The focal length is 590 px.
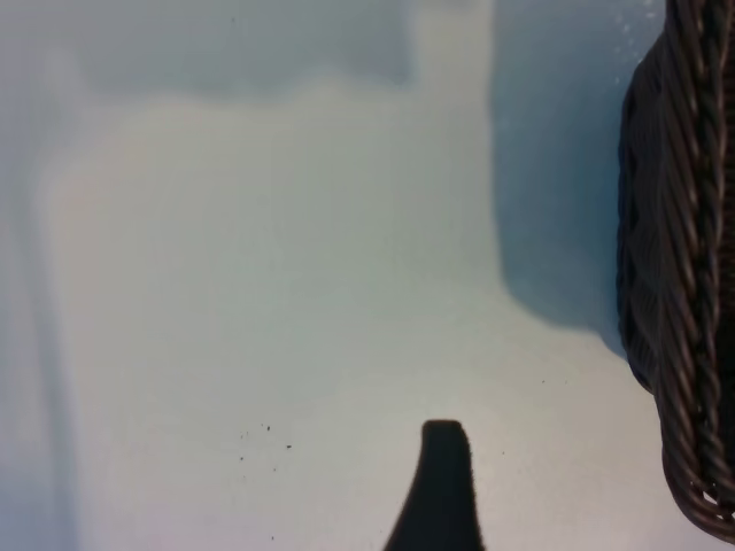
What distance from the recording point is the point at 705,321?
20.0 cm

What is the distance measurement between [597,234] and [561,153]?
0.043 meters

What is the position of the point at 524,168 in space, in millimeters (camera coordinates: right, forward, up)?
(69, 276, 43)

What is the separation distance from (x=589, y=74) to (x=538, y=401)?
6.15 inches

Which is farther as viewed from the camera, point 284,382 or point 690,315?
point 284,382

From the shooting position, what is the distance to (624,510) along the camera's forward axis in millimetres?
302

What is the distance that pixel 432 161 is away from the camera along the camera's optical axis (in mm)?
274

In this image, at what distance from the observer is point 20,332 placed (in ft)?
0.932

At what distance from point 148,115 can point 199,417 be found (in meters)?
0.145

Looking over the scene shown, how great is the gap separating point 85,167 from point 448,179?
0.545ft

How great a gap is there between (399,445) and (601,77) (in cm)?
19.8

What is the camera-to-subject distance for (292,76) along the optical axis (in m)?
0.267

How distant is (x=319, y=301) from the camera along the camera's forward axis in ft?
0.928

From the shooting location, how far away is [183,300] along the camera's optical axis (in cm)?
28.2

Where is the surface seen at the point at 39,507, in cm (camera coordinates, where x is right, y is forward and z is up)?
(-16.7, 29.8, -12.3)

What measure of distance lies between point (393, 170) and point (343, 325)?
7.7 cm

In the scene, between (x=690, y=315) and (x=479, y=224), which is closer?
(x=690, y=315)

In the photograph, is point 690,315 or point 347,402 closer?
point 690,315

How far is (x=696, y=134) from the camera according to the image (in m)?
0.192

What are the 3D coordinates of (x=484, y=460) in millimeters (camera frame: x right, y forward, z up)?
(54, 296, -100)

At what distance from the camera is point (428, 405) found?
0.957ft
